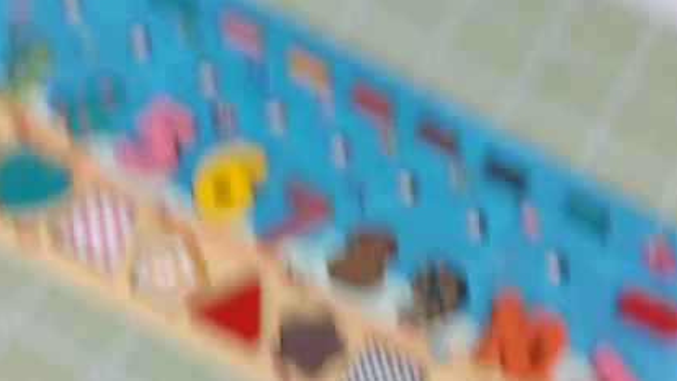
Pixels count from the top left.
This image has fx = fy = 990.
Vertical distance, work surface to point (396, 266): 0.0 cm
